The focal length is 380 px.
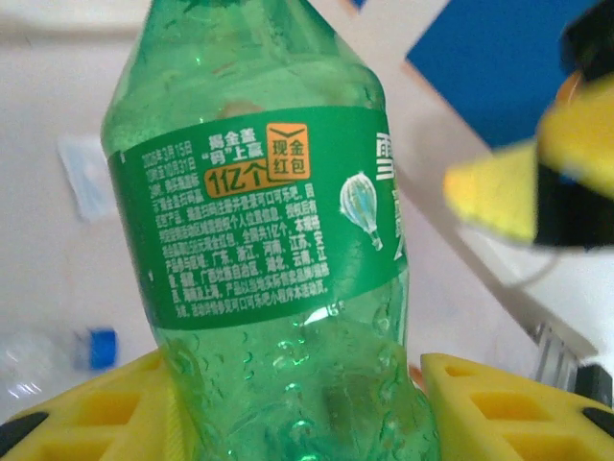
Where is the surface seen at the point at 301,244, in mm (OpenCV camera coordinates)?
(-1, 2, 60)

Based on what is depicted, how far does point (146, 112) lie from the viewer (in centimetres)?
6.2

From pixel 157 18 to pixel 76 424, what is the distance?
0.072m

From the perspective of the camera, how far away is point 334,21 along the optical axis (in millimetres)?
660

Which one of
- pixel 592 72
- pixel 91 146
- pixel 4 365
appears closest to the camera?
pixel 592 72

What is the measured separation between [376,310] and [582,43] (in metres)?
0.221

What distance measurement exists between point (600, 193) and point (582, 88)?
5.9 centimetres

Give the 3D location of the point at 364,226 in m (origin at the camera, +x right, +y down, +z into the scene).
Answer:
(0.010, -0.001, 0.064)

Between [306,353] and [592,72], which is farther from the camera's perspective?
[592,72]

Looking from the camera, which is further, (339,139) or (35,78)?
(35,78)

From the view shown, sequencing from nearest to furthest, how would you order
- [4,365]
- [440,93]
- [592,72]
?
[592,72] < [4,365] < [440,93]

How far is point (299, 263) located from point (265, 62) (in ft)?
0.111

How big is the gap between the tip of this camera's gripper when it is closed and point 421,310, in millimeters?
448

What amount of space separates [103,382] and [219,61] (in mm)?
65

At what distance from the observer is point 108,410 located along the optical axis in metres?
0.070

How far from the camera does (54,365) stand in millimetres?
279

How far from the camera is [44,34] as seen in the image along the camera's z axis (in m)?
0.449

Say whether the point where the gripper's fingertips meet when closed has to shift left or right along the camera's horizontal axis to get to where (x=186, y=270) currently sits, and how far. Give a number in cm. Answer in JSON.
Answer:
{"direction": "left", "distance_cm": 2.1}

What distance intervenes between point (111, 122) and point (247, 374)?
0.163 ft

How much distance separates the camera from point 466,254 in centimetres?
66.9

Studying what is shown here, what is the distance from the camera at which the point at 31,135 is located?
0.366 meters

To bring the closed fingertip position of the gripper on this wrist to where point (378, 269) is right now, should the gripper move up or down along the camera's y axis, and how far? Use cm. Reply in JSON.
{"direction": "up", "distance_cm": 2.8}

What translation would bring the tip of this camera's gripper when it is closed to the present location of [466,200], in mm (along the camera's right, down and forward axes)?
(89, -52, 120)

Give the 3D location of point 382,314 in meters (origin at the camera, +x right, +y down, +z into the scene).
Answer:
(0.013, 0.015, 0.066)

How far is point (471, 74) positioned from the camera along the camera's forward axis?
0.564m

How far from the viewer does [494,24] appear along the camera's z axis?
0.523 meters
